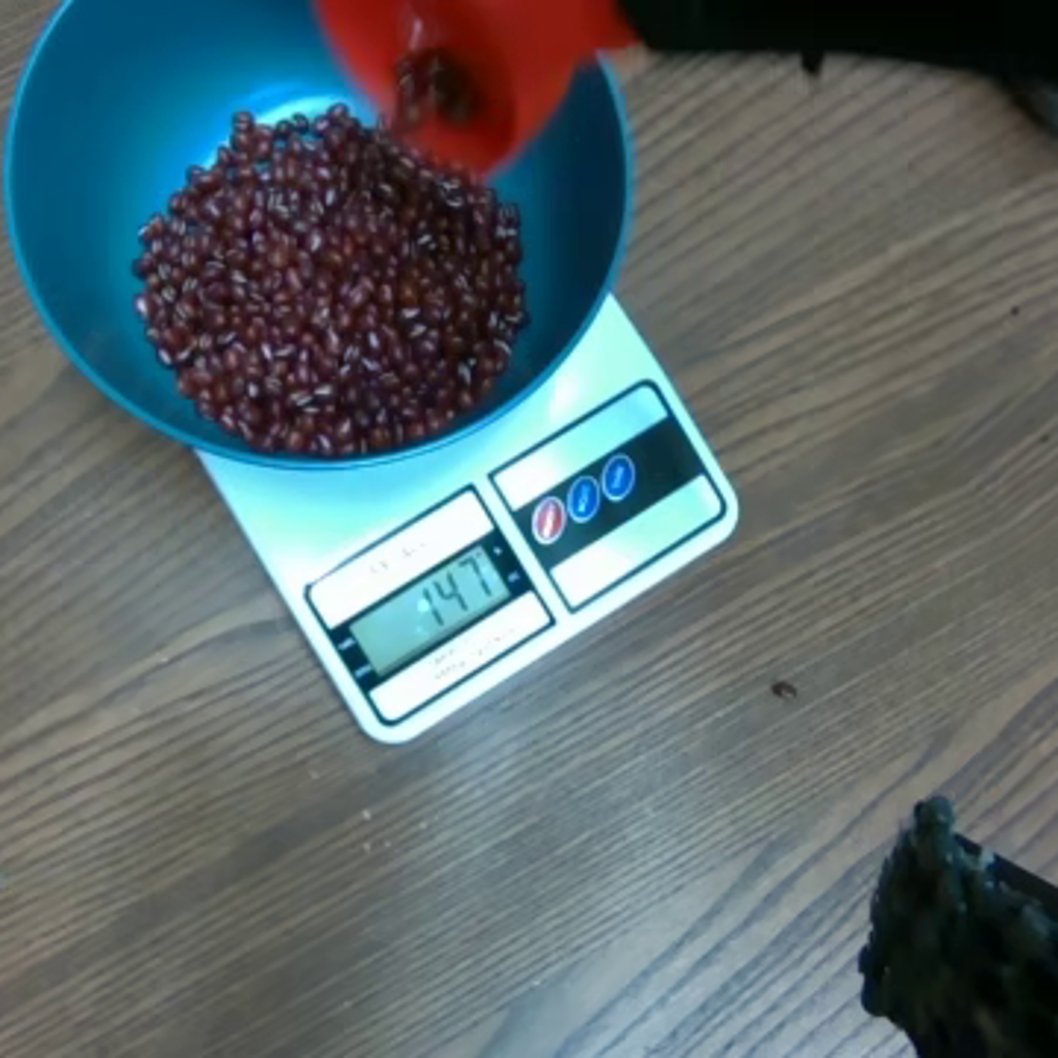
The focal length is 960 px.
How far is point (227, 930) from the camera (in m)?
0.319
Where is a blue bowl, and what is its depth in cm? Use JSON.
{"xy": [139, 74], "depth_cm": 28.7}
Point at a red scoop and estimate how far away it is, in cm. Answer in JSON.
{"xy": [518, 45], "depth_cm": 19.4}
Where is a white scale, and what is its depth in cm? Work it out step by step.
Pixel: (448, 556)
Edges: (289, 608), (668, 384)
Size in pixels = √((668 − 289)² + (608 − 384)²) = 440 px
True size ≈ 15.1 cm
Distance from the camera = focal length × true size / size in pixels = 960 × 15.1 / 440 = 32.9 cm
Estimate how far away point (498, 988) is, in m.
0.321
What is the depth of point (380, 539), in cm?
31.9
